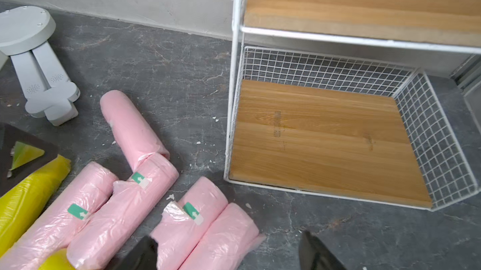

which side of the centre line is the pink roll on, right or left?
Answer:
Left.
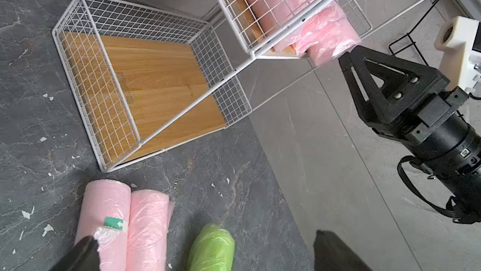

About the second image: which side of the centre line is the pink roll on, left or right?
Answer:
Left.
